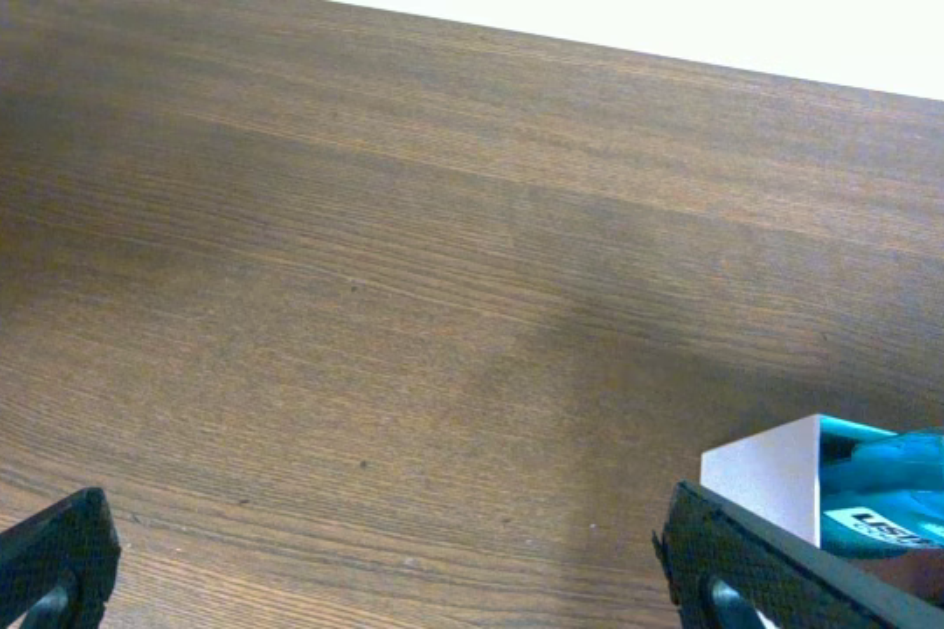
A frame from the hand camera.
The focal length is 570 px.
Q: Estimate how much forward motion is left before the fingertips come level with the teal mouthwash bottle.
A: ~0.089 m
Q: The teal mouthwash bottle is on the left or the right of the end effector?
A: Right
